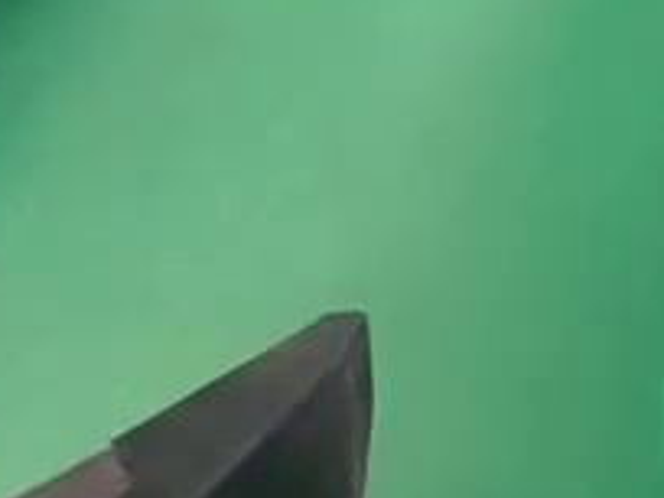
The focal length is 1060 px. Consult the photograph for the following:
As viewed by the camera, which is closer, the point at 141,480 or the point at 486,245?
the point at 141,480

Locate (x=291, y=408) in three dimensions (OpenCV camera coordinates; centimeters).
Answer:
(-0.3, 1.2, 8.5)

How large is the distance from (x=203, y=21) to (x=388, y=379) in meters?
0.11

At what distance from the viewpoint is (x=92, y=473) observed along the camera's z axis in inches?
2.99

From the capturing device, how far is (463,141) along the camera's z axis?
0.913 feet

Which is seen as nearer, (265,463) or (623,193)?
(265,463)

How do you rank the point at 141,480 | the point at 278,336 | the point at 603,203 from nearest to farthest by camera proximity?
the point at 141,480, the point at 278,336, the point at 603,203

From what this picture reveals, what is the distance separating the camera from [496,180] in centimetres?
27.5

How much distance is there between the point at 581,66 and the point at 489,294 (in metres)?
0.08

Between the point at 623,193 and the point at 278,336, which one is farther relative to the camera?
the point at 623,193

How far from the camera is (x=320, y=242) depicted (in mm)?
260

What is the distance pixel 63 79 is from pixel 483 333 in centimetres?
11.8

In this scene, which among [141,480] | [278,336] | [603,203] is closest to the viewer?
[141,480]

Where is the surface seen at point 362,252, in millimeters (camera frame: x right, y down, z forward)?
(8, 1, 260)

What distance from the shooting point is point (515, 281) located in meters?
0.26

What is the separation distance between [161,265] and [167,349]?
0.02 meters

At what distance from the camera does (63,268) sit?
0.25 m

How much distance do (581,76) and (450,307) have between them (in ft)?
0.28

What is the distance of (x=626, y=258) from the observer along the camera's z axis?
27.0cm

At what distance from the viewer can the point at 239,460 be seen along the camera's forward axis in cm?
7.7

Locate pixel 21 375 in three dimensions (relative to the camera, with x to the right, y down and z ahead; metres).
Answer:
(-0.063, 0.026, 0.237)

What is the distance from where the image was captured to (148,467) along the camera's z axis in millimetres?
76

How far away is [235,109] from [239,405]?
0.19 metres
